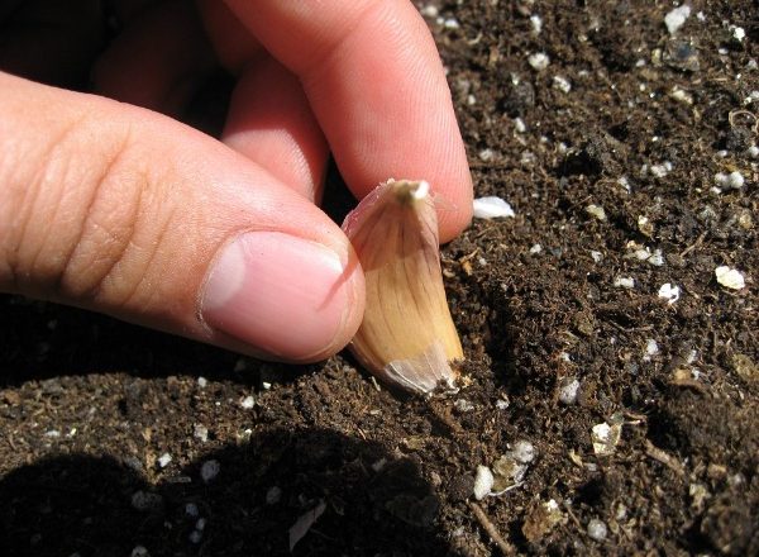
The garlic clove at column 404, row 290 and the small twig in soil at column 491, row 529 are 1.1 in apart.
